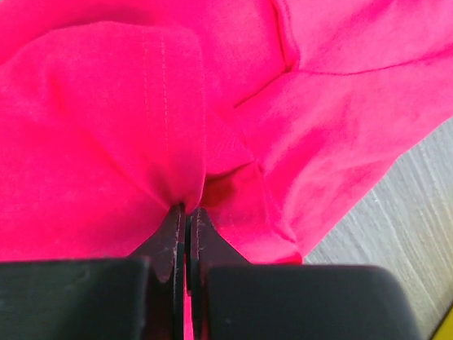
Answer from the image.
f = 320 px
distance, fingertips to the pink-red cloth seen at column 99, row 103 (inches): 2.5
